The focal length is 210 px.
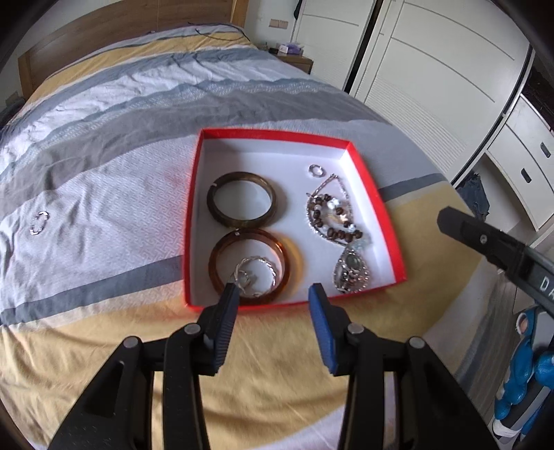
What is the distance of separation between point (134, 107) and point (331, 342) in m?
0.509

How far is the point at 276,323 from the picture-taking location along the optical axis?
0.541ft

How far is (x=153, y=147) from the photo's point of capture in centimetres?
25.3

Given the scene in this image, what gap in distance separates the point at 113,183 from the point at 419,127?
127.7 centimetres

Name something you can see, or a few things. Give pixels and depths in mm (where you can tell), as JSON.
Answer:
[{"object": "silver bracelet", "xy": [256, 277]}, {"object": "bed", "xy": [104, 145], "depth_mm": 245}]

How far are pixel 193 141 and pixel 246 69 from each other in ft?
1.613

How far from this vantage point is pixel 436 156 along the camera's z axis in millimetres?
817

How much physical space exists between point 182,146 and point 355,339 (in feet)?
0.966

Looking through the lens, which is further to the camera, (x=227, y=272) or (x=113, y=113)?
(x=113, y=113)

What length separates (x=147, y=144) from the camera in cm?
25.5

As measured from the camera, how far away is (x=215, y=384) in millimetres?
133

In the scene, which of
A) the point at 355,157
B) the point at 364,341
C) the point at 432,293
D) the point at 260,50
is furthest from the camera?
the point at 260,50

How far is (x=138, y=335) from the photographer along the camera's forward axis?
5.43 inches

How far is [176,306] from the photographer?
0.527ft

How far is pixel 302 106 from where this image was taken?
38.7cm

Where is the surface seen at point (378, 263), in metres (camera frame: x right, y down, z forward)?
(0.120, 0.035, 0.221)

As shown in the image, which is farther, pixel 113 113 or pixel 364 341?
pixel 113 113

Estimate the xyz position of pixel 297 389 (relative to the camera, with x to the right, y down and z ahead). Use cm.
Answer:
(2.0, 12.9, 14.0)
